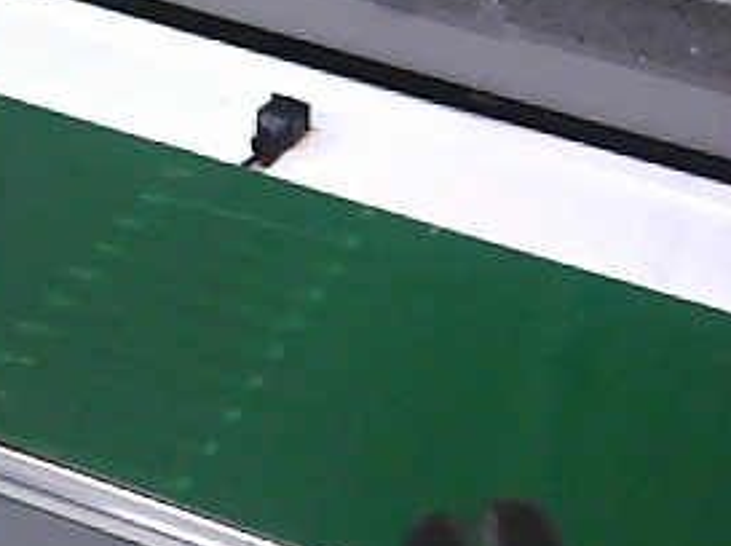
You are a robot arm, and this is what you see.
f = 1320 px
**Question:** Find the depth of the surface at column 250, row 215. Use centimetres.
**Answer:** Somewhere near 46.9 cm.

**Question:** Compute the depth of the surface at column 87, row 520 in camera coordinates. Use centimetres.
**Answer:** Estimated at 38.8 cm.

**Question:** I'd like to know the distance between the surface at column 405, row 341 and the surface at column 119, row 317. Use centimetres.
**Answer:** 9.1 cm or so.

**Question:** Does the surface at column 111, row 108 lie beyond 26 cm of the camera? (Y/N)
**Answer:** Y

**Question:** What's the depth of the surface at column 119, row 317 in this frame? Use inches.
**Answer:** 16.9 in.

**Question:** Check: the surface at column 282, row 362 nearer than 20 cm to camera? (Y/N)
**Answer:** N

